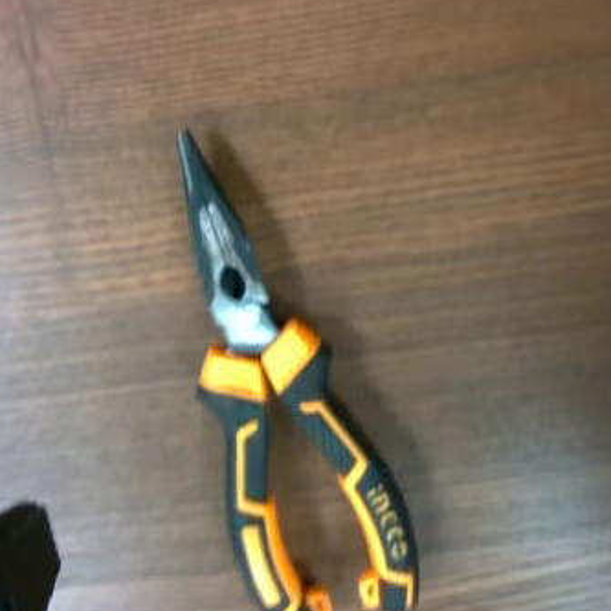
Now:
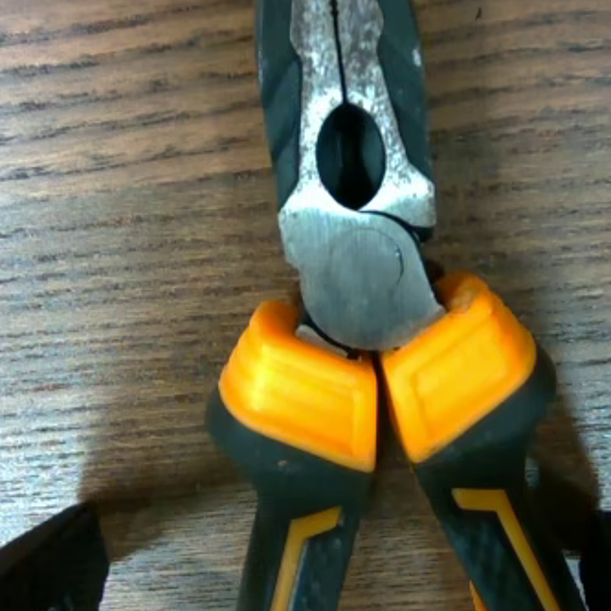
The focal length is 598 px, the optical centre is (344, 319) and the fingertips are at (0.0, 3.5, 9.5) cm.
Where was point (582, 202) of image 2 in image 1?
[339, 294]
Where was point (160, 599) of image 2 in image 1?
[170, 495]
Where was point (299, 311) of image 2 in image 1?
[224, 341]
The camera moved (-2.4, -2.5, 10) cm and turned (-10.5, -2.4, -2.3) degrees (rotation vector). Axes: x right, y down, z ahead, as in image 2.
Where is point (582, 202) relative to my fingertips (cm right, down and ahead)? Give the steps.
Match in image 1: (339, 294)
Lens distortion: small
Without the rotation = (339, 294) rotated by (10.5, 2.4, 2.3) degrees = (368, 182)
Shift in x = 368 - 582 = -214 px
Pixels from centre = 368 - 344 = 24 px
Depth = (focal length * move right - pixels from centre * move ahead) / shift = (598 * (-2.4) - 24 * 10) / (-214) = (-1435.2 - 240) / (-214) = -1675.2 / (-214) = 7.8 cm
Right of the camera = (x - centre x) * depth / focal length = (582 - 344) * 7.8 / 598 = 3.1 cm
Down from the camera = (y - centre y) * depth / focal length = (202 - 319) * 7.8 / 598 = -1.5 cm
From the fingertips = (right, down, depth) - fingertips = (3.1, -1.5, 7.8) - (0.0, 3.5, 9.5) = (3.1, -5.0, -1.7) cm
Would closing now pinch that exact spot? no
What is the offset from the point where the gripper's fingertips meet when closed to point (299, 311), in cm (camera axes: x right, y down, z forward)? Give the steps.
Match in image 1: (224, 341)
Lens distortion: small
Without the rotation = (224, 341) rotated by (10.5, 2.4, 2.3) degrees = (250, 227)
Shift in y = 227 - 311 = -84 px
Pixels from centre = 227 - 319 = -92 px
Depth = (focal length * move down - pixels from centre * move ahead) / shift = (598 * (-2.5) - (-92) * 10) / (-84) = (-1495 - (-920)) / (-84) = -575 / (-84) = 6.8 cm
Right of the camera = (x - centre x) * depth / focal length = (299 - 344) * 6.8 / 598 = -0.5 cm
Down from the camera = (y - centre y) * depth / focal length = (311 - 319) * 6.8 / 598 = -0.1 cm
From the fingertips = (right, down, depth) - fingertips = (-0.5, -0.1, 6.8) - (0.0, 3.5, 9.5) = (-0.5, -3.6, -2.7) cm
Would closing now pinch that exact spot? no
